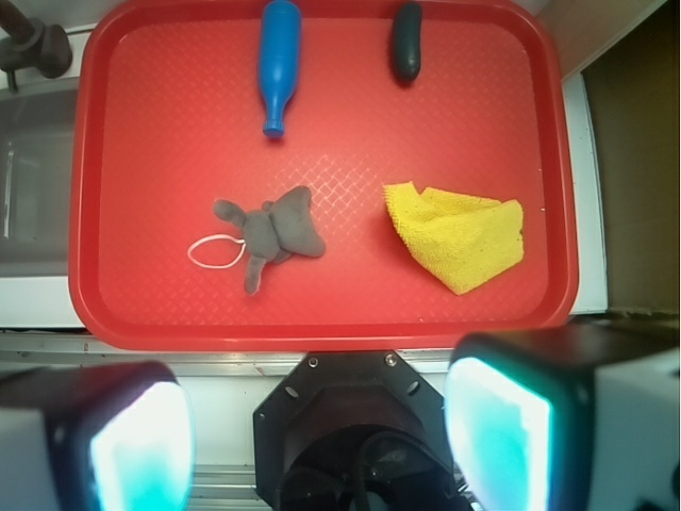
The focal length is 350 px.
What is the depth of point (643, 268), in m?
0.26
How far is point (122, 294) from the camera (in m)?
0.28
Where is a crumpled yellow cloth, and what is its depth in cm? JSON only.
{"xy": [459, 233], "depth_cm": 23.9}
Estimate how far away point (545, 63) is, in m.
0.28
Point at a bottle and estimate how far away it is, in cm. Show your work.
Position in the image: (279, 62)
Endpoints: (258, 68), (298, 70)
Span in the image = √((298 - 258)² + (70 - 68)²) = 40 px
Actual span ≈ 3.1 cm
Distance from the camera = focal length × actual span / span in the image = 350 × 3.1 / 40 = 27.1 cm
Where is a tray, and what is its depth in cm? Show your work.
Position in the image: (160, 309)
Endpoints: (72, 176), (569, 176)
Span in the image = 569 - 72 = 497 px
Actual span ≈ 40.3 cm
Distance from the camera = focal length × actual span / span in the image = 350 × 40.3 / 497 = 28.4 cm
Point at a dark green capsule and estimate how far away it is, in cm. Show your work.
Position in the image: (405, 40)
Endpoints: (391, 43), (419, 43)
Span in the image = 419 - 391 = 28 px
Actual span ≈ 2.2 cm
Distance from the camera = focal length × actual span / span in the image = 350 × 2.2 / 28 = 27.5 cm
